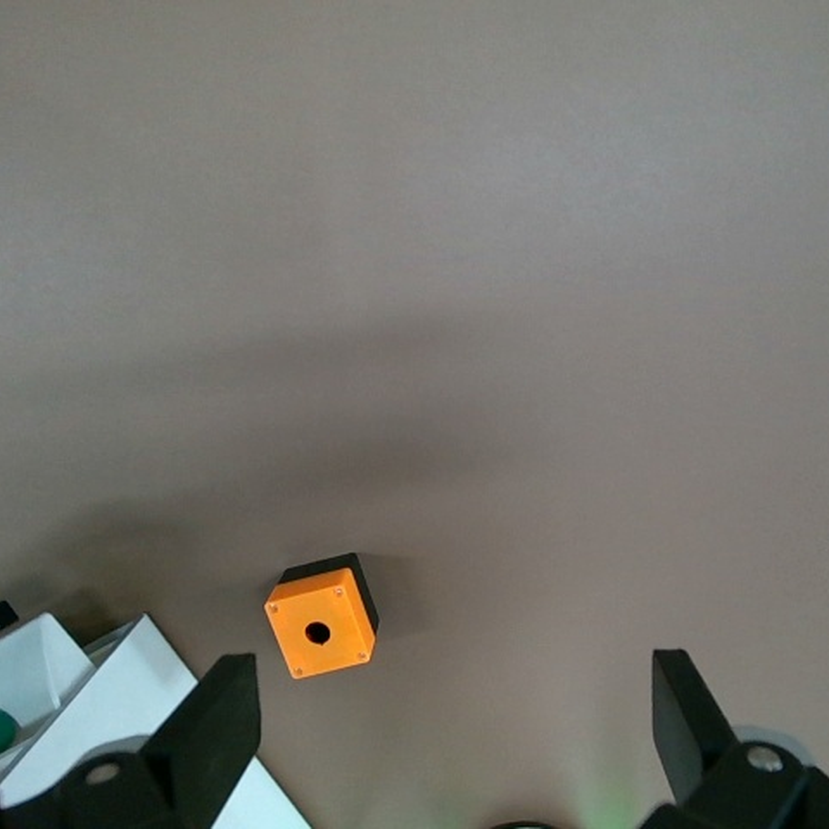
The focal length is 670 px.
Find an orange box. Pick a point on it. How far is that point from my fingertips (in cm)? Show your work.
Where the fingertips would meet: pixel (455, 660), depth ≈ 16.4 cm
Orange box: pixel (320, 612), depth ≈ 57.0 cm
Forward = object depth - fingertip depth = 57.0 - 16.4 = 40.6 cm
Right of the fingertips ≈ -14.3 cm
Down from the fingertips ≈ 10.7 cm
Distance = √(forward² + right² + down²) = √(40.6² + (-14.3)² + 10.7²) = 44.4 cm
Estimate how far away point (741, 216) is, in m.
0.552
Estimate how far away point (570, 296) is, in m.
0.566
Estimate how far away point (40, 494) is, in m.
0.600
